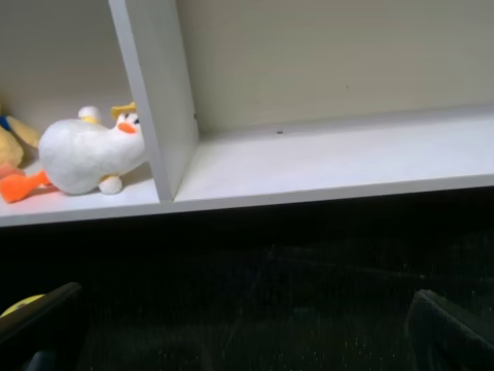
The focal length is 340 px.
Q: how much further does the gripper need to advance to be level with the divider at pixel (x=159, y=94)
A: 226 mm
Q: I'm aiming for the divider at pixel (x=159, y=94): left or right from here?
A: left
Q: From the wrist camera's point of view, how high or low is the divider at pixel (x=159, y=94) relative to the gripper's aim?
A: up: 7 mm
